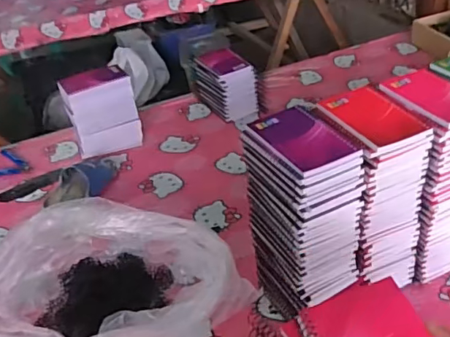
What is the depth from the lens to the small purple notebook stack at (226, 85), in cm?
122.3
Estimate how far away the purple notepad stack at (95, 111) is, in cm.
116.2
